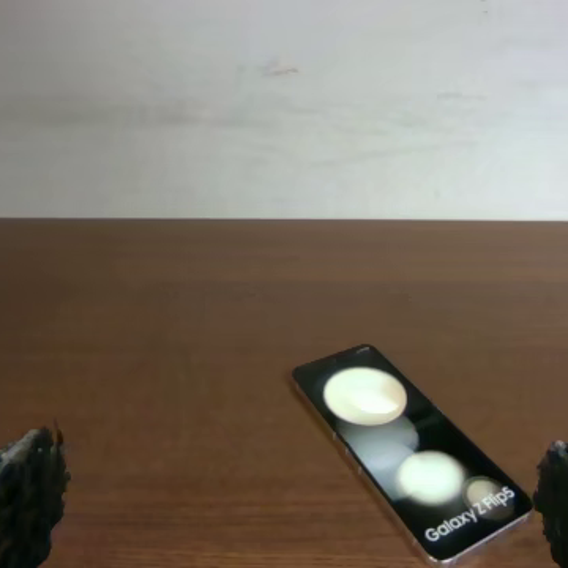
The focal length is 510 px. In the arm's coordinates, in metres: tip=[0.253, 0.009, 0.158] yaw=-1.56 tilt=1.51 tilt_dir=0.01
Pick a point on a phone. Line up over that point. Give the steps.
Phone: at (456, 502)
Going straight down, the gripper lands: below the picture
Error right in the picture ≈ 0.078 m
Error up in the picture ≈ 0.119 m
Picture right, in the arm's axes = (cos(yaw), sin(yaw)) = (cos(-1.56), sin(-1.56)) = (0.011, -1.000)
Picture up, in the arm's axes = (-sin(yaw), cos(yaw)) = (1.000, 0.011)
Move = error right × picture right + error up × picture up = 0.078 × (0.011, -1.000) + 0.119 × (1.000, 0.011) = (0.120, -0.077) m
Target = tip + move = (0.253, 0.009) + (0.120, -0.077) = (0.373, -0.068) m
Distance to move = √(0.120² + (-0.077)²) = 0.143 m
Lined up before the move (within 0.02 m)? 0.143 ≥ 0.02, so no
